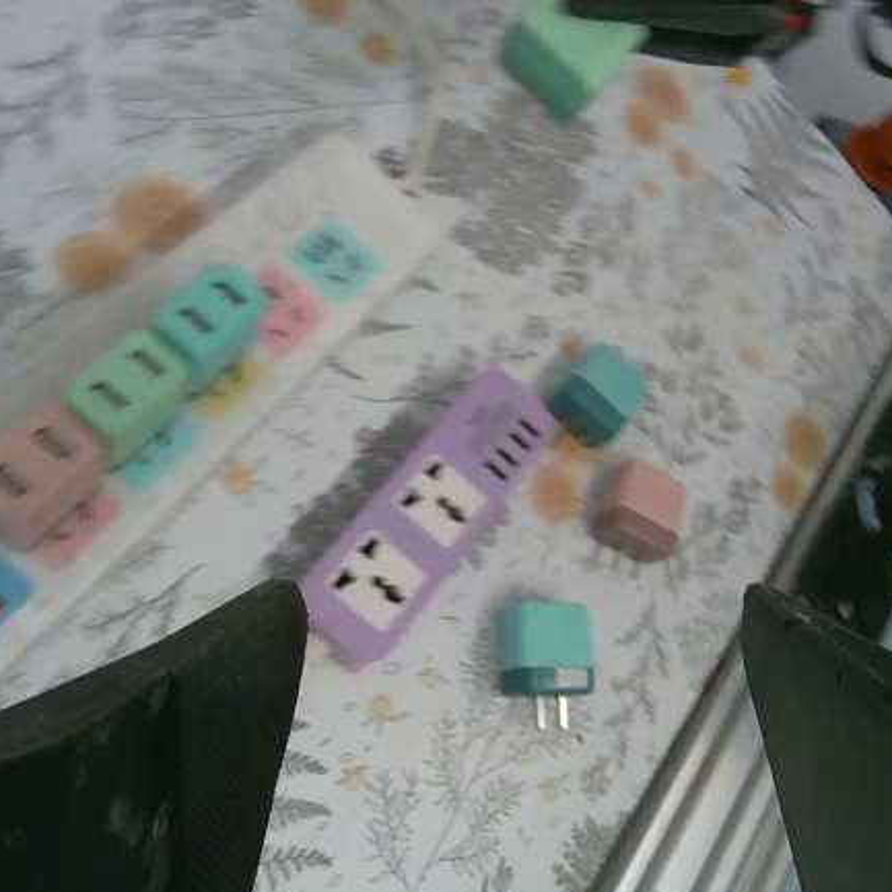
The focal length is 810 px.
[request] Between the white power strip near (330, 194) and the teal plug cube near (600, 396), which has the larger pixel column number, counting from the image's left edge: the white power strip or the teal plug cube near (600, 396)?
[reply] the teal plug cube
[request] If the image were displayed upside down on a monitor, which of the teal plug cube near (600, 396) or the white power strip would a viewer see further up the screen?
[reply] the teal plug cube
[request] To correct an aim that landed on the teal plug cube near (600, 396) when the white power strip was the target, which way in the image should it move, right or left?
[reply] left
